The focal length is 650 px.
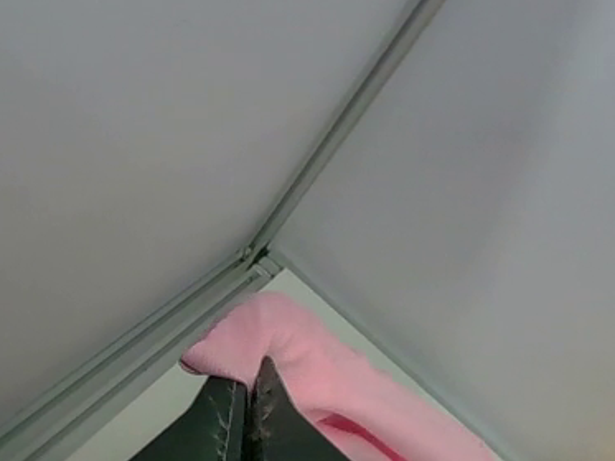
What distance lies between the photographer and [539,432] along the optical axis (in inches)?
37.10

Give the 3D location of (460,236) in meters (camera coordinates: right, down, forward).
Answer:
(0.204, 0.010, 0.895)

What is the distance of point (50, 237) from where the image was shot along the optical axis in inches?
17.79

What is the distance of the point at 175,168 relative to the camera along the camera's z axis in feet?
1.843

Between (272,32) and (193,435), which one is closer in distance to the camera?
(193,435)

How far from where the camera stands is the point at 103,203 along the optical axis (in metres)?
0.486

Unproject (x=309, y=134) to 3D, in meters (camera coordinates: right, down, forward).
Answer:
(0.000, -0.121, 0.841)

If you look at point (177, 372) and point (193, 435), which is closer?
point (193, 435)

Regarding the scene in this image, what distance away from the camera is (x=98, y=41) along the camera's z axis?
356 mm

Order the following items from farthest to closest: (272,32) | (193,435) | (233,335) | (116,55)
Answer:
(272,32) → (116,55) → (233,335) → (193,435)

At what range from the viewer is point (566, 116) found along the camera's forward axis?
0.790 metres

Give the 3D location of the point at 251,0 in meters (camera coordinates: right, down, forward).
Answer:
(-0.041, -0.163, 0.473)

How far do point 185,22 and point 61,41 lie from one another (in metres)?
0.107

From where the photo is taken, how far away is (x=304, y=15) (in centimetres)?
56.5

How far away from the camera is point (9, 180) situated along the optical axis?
0.365 m

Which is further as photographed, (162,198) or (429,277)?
(429,277)

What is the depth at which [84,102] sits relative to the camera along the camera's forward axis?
0.382m

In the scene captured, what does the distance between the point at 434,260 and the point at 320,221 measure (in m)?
0.177

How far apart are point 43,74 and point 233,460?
30.2 cm

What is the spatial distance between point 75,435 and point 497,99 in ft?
2.038

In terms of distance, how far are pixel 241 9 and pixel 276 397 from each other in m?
0.402

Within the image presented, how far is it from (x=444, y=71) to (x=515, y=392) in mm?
460

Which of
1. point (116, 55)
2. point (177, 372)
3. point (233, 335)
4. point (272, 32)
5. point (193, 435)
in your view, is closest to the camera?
point (193, 435)
